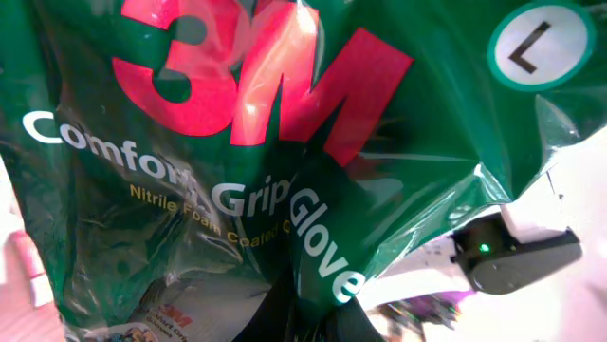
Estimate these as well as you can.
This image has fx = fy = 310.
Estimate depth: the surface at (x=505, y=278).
374 millimeters
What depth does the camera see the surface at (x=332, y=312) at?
66 millimeters
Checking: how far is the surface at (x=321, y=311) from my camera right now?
70 millimeters
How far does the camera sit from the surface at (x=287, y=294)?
73 millimeters
